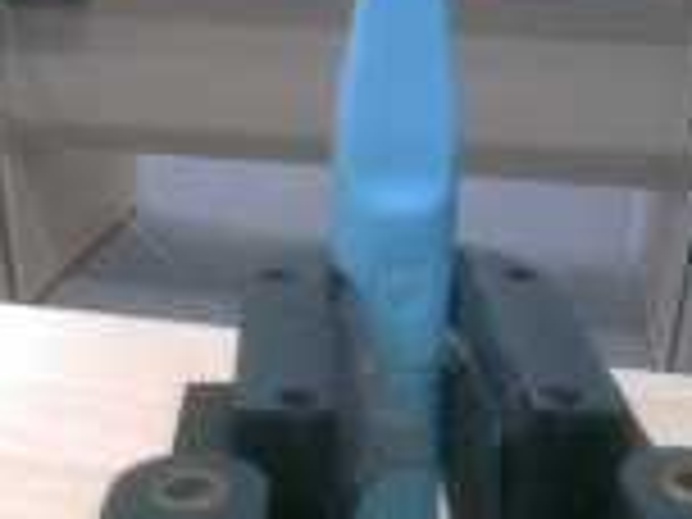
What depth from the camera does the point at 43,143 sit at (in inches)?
65.61

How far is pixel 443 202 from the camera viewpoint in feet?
0.309

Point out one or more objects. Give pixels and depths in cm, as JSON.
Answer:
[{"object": "toothbrush", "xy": [393, 147], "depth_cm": 9.3}]

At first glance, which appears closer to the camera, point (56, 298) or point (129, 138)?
point (129, 138)

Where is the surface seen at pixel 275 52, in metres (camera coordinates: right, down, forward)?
(-0.107, -0.310, 1.482)

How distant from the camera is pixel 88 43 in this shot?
1553 mm

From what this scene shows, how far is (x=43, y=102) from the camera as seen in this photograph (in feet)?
5.308

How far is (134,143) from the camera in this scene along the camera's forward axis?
160.9 cm

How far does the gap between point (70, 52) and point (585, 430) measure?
5.249 feet

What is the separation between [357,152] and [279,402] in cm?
2.8

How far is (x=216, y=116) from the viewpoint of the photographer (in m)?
1.547

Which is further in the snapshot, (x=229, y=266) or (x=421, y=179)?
(x=229, y=266)

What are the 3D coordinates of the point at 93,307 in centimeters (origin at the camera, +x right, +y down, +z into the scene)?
(-45.7, 8.6, 176.9)

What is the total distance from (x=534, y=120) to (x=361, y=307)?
1381 mm

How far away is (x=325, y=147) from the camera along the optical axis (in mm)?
1528

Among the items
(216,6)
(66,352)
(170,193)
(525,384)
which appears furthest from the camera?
(170,193)

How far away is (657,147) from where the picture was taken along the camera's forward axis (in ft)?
4.693

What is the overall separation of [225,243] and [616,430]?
1912 millimetres
